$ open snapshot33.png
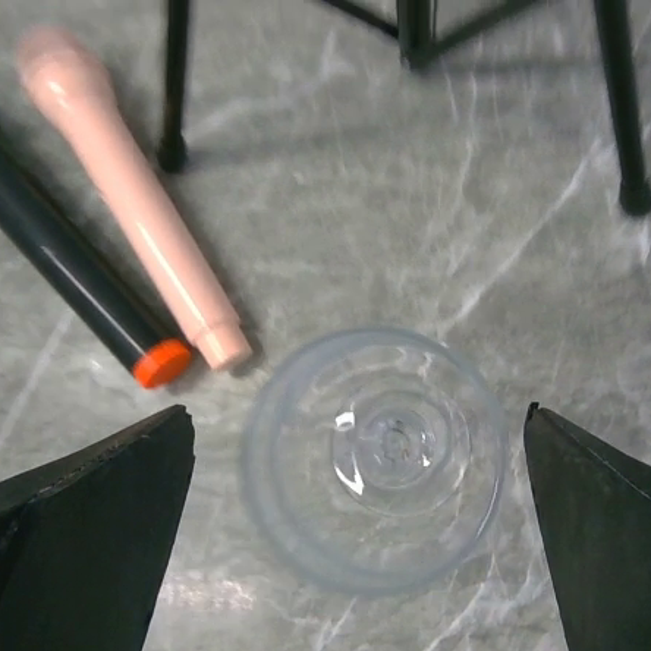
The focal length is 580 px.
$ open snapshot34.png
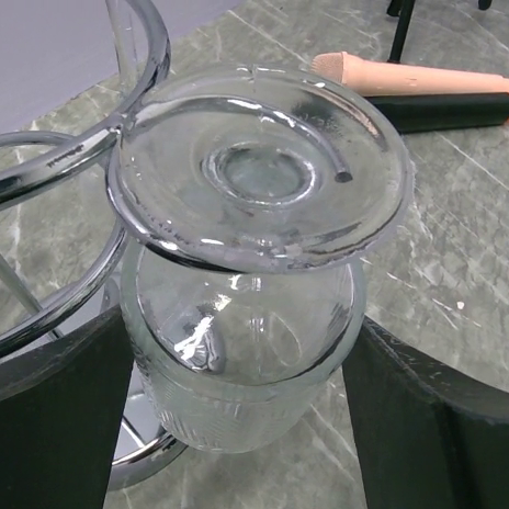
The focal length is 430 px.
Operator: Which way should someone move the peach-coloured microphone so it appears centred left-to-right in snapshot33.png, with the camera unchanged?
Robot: right
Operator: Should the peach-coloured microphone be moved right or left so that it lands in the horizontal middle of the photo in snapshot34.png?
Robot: left
